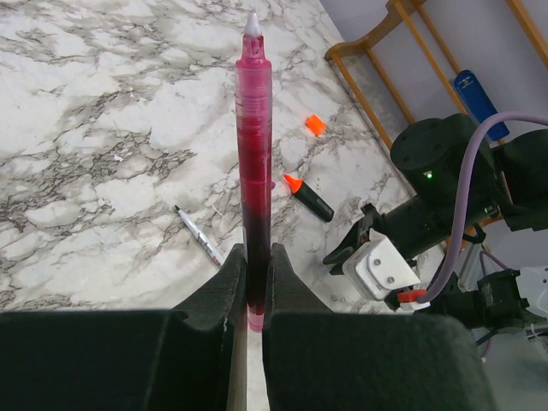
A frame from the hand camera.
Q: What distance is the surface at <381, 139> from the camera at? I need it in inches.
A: Somewhere near 28.2 in.
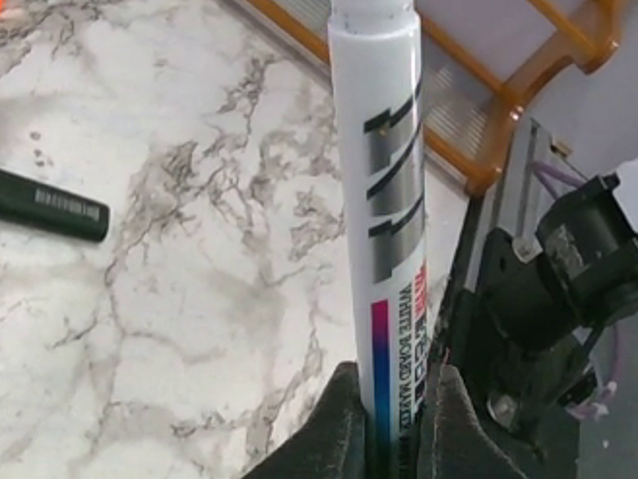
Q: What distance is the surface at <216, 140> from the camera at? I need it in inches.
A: Somewhere near 20.9 in.
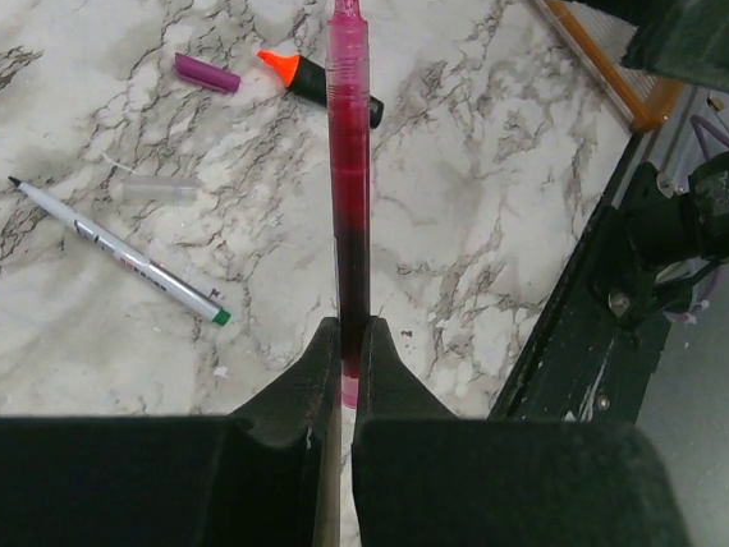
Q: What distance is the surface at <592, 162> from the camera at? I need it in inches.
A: Somewhere near 20.1 in.
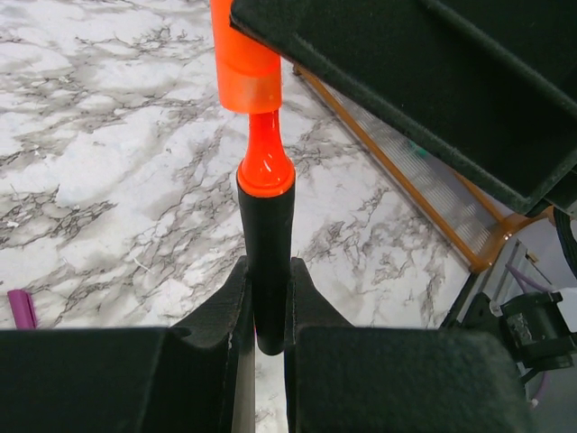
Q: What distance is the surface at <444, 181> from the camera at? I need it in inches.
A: Somewhere near 27.8 in.
